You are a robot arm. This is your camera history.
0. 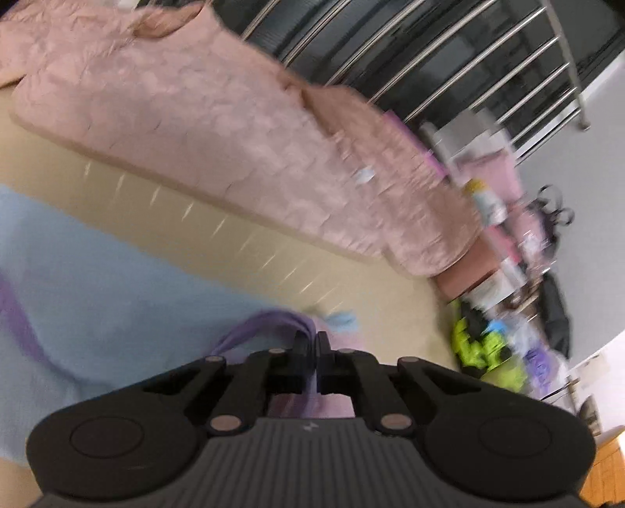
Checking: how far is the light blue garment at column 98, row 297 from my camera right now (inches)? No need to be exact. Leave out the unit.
5
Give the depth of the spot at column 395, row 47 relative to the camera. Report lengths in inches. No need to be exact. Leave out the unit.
26
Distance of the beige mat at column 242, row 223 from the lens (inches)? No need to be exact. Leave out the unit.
10
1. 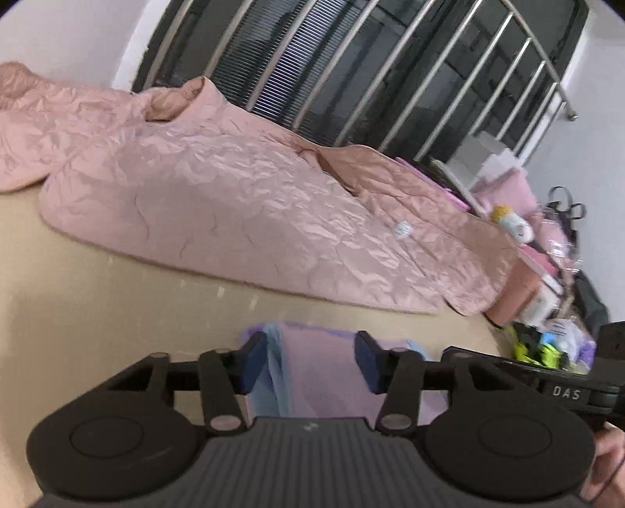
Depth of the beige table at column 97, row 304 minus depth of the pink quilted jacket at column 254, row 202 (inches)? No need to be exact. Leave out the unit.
-8
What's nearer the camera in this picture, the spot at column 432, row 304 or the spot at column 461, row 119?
spot at column 432, row 304
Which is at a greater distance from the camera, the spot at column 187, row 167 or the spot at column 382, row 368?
spot at column 187, row 167
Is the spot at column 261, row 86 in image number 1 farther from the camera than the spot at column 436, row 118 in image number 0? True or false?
false
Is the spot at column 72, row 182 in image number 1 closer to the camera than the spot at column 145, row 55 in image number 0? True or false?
true
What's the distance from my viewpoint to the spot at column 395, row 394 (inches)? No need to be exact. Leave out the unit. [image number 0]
3
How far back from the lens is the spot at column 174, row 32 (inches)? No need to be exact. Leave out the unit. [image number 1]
18
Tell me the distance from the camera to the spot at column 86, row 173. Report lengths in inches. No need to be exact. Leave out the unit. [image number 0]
7
